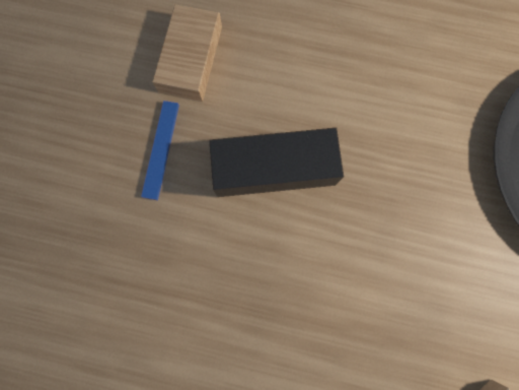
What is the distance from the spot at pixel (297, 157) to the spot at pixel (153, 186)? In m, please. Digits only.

0.104

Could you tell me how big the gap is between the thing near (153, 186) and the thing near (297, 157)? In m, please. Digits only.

0.033

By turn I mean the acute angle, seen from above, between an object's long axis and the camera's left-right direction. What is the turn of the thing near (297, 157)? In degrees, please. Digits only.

6

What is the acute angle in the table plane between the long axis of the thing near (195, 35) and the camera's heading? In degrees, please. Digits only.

13

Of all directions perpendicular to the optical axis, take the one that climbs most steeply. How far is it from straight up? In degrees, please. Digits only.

79

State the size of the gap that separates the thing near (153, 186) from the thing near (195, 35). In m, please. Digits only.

0.006

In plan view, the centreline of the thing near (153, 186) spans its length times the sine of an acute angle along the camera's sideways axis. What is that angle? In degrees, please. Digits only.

10

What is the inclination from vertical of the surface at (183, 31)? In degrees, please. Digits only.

90

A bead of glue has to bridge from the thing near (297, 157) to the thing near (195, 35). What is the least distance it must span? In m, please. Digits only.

0.041

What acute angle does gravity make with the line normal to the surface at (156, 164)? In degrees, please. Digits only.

0

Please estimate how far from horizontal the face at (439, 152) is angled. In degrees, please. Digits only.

0

